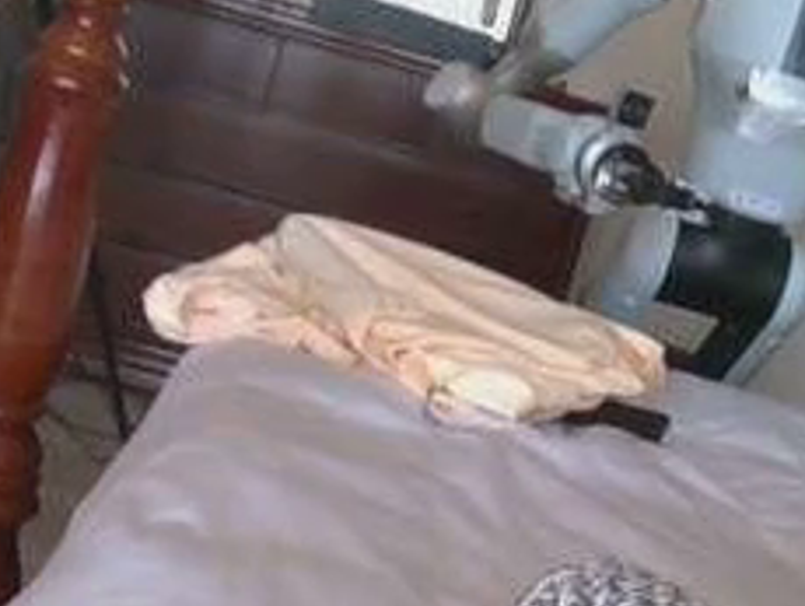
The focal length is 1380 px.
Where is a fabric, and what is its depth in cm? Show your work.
Position in the image: (470, 338)
Edges: (197, 265), (654, 384)
Size in pixels = sqrt((654 - 197)**2 + (384 - 265)**2) = 472 px
True size ~ 47.6 cm
Depth = focal length * true size / size in pixels = 1380 * 47.6 / 472 = 139.2 cm
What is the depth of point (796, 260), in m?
1.901
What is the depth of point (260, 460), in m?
0.909
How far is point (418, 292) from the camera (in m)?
1.330
